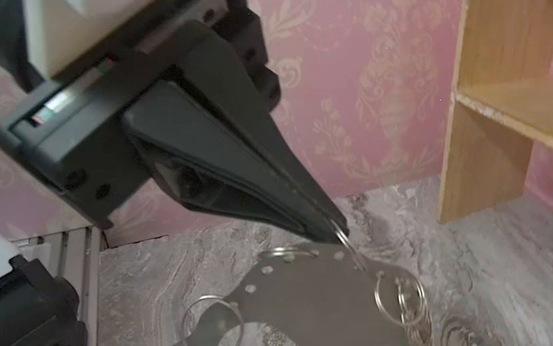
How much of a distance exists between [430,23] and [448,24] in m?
0.04

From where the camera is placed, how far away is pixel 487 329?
506mm

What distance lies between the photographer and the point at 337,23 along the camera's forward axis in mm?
758

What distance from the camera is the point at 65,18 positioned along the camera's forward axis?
6.04 inches

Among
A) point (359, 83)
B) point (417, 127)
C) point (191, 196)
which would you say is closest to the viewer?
point (191, 196)

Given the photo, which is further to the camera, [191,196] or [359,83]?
[359,83]

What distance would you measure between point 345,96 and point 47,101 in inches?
26.76

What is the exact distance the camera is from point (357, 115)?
832mm

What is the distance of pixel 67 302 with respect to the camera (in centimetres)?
45.7

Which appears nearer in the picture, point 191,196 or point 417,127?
point 191,196

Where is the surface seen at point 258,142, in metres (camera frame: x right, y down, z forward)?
(-0.004, -0.010, 0.169)

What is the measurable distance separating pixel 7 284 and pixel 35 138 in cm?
32.8

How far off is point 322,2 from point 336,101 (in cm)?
15.7

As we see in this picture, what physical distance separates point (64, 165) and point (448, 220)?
25.86 inches

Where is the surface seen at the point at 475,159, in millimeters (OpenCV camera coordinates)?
(325, -22, 678)

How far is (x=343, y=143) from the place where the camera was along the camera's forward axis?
2.773ft

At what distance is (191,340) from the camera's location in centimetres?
55.8

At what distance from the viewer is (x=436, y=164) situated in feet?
3.04

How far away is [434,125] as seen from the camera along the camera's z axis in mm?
883

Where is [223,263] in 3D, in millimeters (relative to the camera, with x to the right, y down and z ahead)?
(-65, 122, 676)

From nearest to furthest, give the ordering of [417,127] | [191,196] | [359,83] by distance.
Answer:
[191,196] < [359,83] < [417,127]

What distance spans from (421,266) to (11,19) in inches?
21.60
